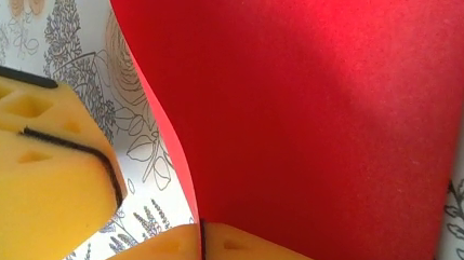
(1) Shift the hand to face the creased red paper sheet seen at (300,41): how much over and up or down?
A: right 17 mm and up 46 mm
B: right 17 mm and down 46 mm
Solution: A
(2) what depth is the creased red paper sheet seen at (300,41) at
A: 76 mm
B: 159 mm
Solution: A
